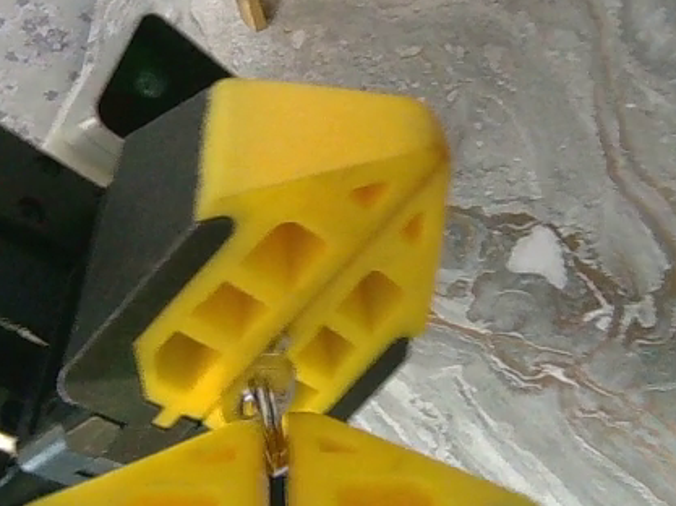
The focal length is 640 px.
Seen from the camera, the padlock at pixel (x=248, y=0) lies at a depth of 13 inches.
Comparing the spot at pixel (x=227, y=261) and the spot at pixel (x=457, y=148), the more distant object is the spot at pixel (x=457, y=148).
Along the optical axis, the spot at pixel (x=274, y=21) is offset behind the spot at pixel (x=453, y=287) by 4 inches.
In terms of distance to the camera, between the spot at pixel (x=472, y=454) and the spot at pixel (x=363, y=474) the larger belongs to the spot at pixel (x=472, y=454).
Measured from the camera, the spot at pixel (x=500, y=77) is 9 inches away.
